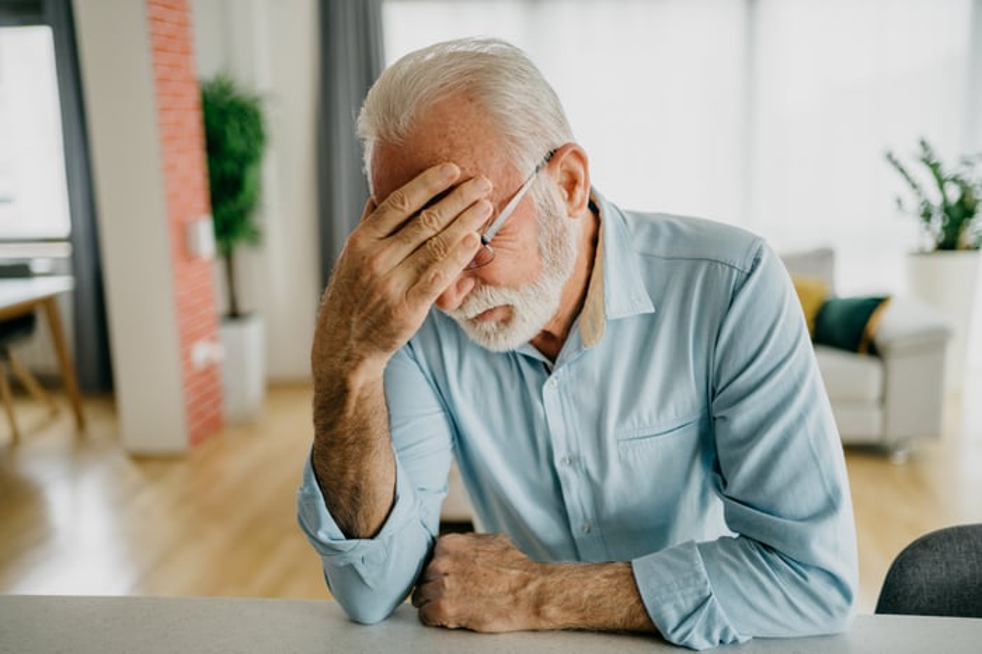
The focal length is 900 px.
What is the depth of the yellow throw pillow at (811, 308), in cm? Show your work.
Edges: (792, 276), (811, 335)
Actual span ~ 31.1 cm
Span in the image = sqrt((811 - 792)**2 + (335 - 276)**2) = 62 px
Distance from the camera = focal length * actual span / span in the image = 900 * 31.1 / 62 = 451.5 cm
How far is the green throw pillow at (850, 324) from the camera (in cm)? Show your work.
Edges: (813, 342), (889, 297)
Actual span ~ 42.8 cm
Span in the image = sqrt((889 - 813)**2 + (342 - 297)**2) = 88 px
Distance from the camera = focal length * actual span / span in the image = 900 * 42.8 / 88 = 437.7 cm
